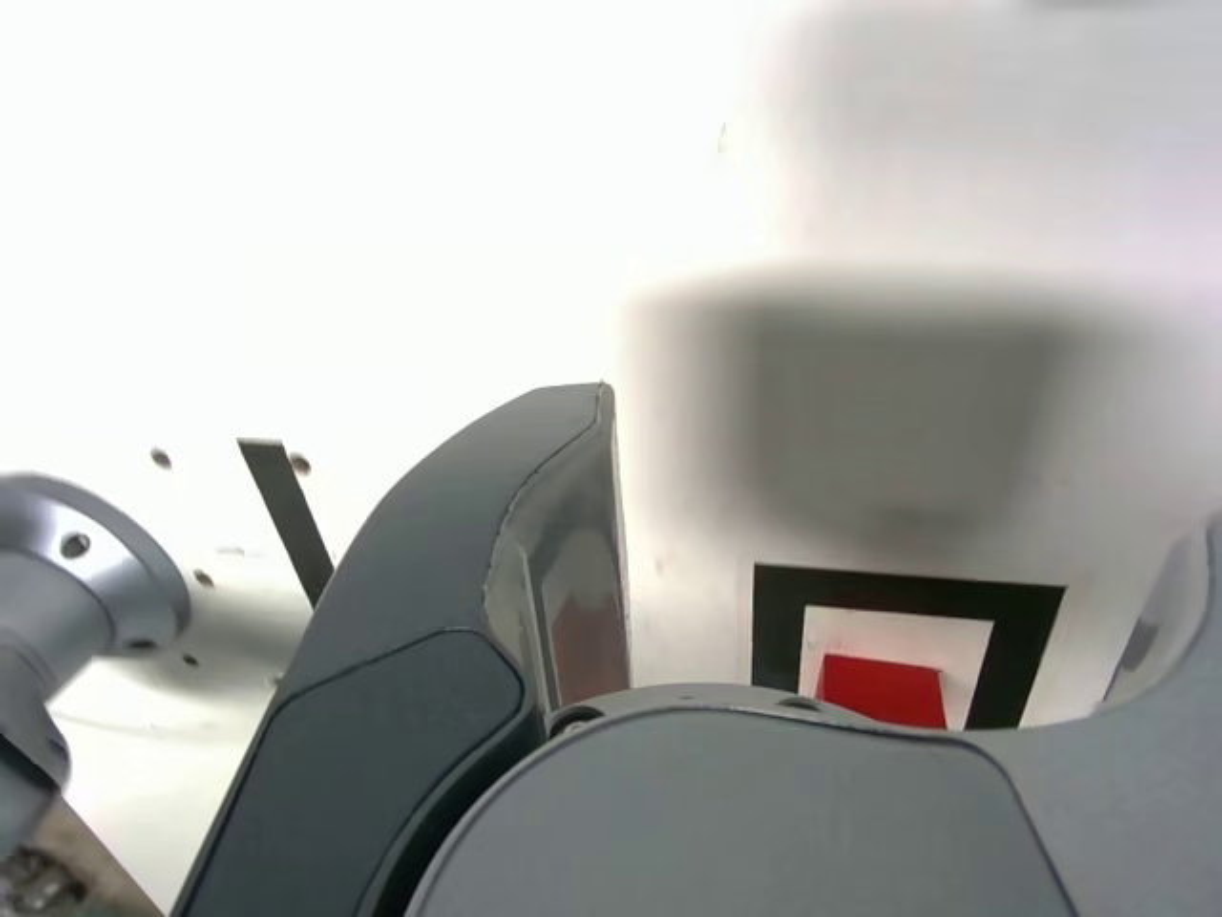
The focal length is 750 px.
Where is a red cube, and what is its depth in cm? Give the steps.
Pixel: (883, 690)
Edge pixels: (817, 681), (942, 700)
Apparent size = √((942 − 817)² + (700 − 681)²) = 126 px
Physical size ≈ 4.2 cm
Distance from the camera = focal length × physical size / apparent size = 750 × 4.2 / 126 = 25.0 cm
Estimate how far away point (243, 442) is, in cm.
27.9
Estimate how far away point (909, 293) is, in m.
0.19
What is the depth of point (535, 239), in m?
0.21
